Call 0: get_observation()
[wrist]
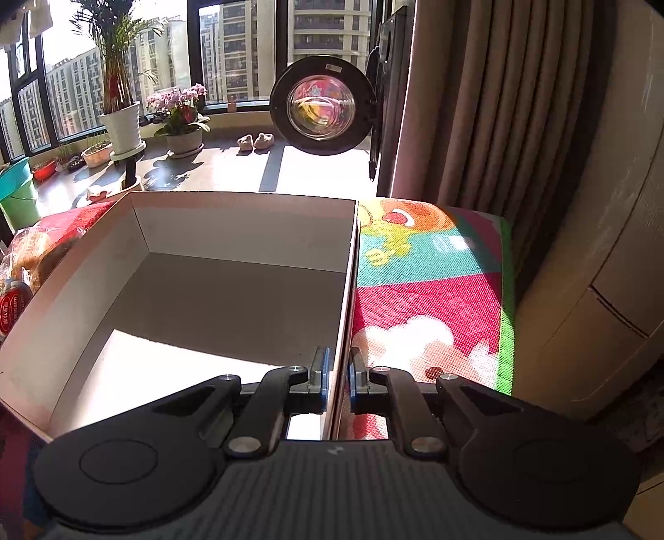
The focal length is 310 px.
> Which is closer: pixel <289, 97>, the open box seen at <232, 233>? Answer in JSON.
{"result": "open box seen at <232, 233>"}
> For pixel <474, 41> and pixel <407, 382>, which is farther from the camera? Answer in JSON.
{"result": "pixel <474, 41>"}
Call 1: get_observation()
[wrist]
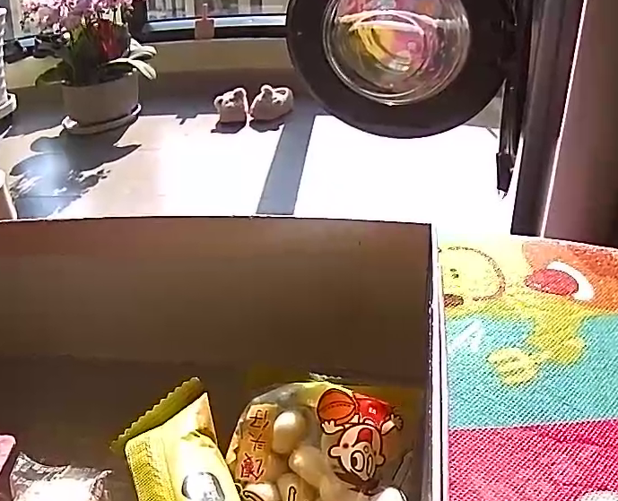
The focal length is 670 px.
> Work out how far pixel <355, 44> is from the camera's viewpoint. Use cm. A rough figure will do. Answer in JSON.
{"result_cm": 151}
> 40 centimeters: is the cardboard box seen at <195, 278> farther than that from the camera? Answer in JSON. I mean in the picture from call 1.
{"result": false}
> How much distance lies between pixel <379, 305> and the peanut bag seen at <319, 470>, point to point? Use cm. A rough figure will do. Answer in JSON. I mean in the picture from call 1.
{"result_cm": 7}
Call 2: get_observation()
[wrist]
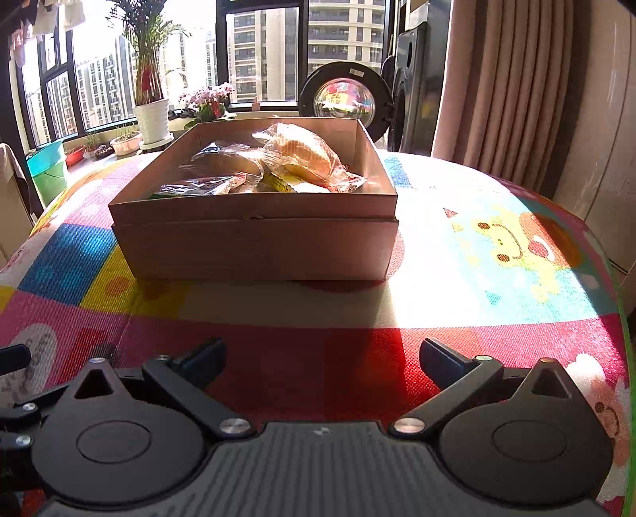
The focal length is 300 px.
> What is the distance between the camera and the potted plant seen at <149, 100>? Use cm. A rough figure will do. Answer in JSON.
{"result_cm": 180}
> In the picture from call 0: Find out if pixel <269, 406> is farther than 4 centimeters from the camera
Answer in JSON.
{"result": true}
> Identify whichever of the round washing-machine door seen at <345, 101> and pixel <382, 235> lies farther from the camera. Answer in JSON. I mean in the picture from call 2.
{"result": "round washing-machine door seen at <345, 101>"}
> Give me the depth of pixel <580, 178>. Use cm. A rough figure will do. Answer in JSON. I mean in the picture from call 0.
{"result_cm": 41}
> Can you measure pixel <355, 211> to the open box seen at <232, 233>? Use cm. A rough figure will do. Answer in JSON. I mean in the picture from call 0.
{"result_cm": 10}
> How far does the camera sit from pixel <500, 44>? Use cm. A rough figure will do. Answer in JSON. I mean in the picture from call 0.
{"result_cm": 30}
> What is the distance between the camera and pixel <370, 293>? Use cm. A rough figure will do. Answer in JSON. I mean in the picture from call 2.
{"result_cm": 21}
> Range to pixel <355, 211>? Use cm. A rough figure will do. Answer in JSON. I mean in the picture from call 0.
{"result_cm": 19}
